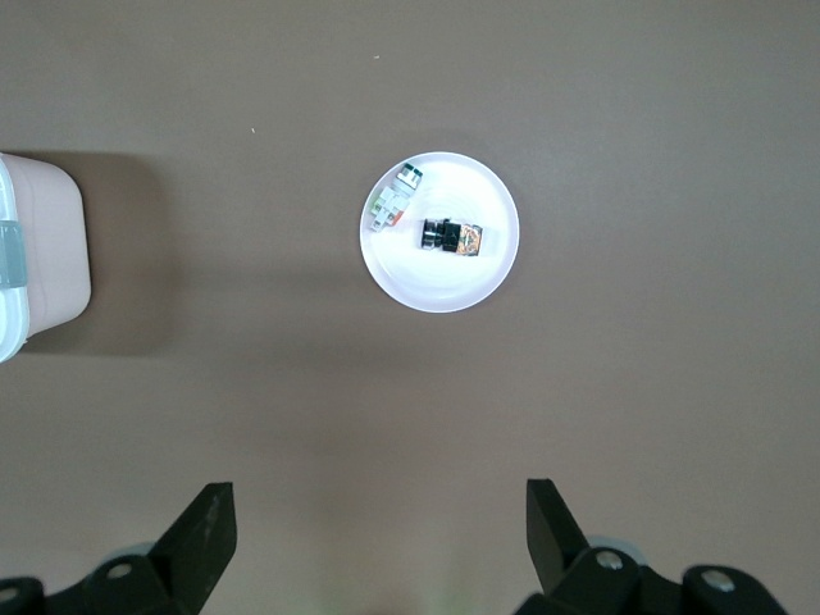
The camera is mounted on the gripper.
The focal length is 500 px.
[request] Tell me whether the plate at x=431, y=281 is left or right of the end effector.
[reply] right
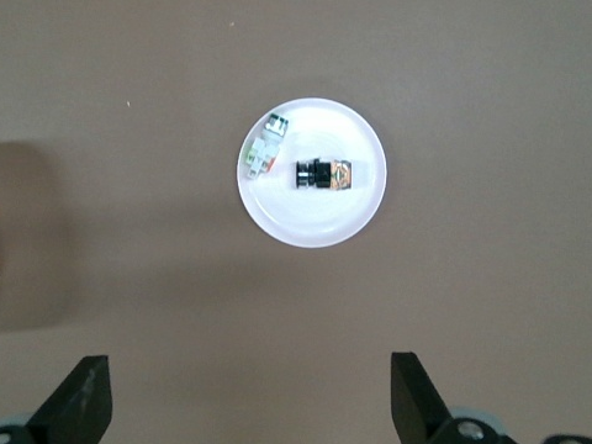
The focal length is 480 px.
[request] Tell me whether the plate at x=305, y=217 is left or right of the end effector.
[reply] right
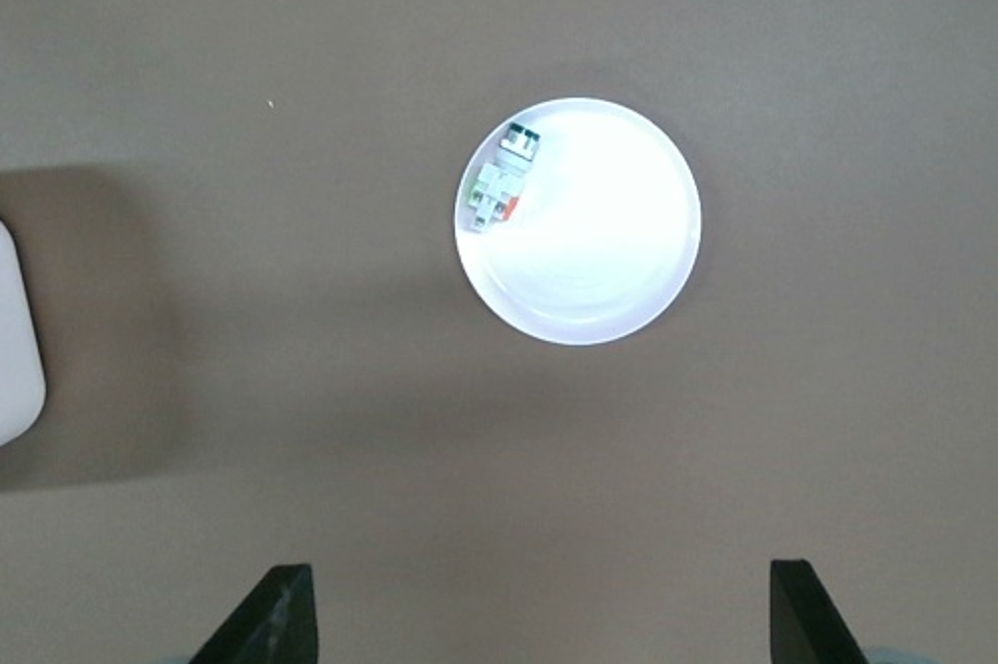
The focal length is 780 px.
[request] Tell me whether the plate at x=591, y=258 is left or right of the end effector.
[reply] right
